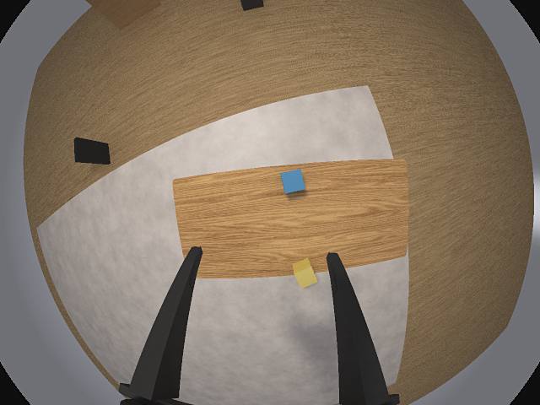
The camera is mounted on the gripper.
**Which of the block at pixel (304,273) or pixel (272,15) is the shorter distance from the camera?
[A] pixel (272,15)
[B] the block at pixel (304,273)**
B

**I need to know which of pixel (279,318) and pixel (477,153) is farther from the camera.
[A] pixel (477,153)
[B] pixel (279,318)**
A

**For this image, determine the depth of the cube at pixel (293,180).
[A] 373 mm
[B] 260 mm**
A

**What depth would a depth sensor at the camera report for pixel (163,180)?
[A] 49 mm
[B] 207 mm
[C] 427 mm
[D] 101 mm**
C

